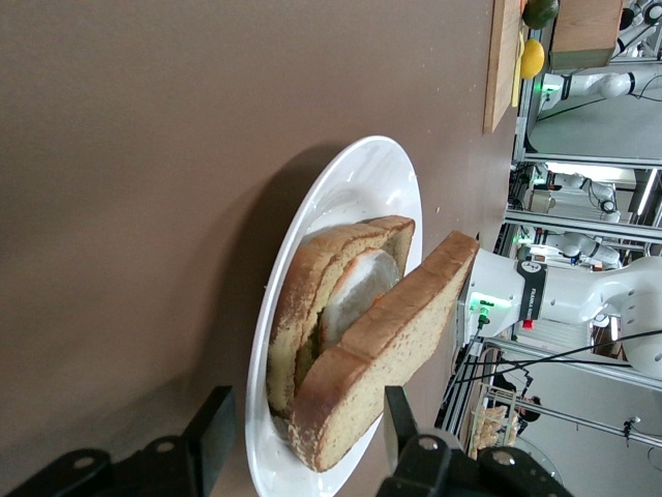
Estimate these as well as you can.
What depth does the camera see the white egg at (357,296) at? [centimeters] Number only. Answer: 22.0
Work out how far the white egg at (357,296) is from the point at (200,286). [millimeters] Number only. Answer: 88
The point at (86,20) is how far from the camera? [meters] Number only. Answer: 0.110
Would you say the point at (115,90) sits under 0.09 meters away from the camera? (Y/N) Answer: N
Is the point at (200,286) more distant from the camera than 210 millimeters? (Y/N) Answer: N
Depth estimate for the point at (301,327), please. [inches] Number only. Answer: 7.3
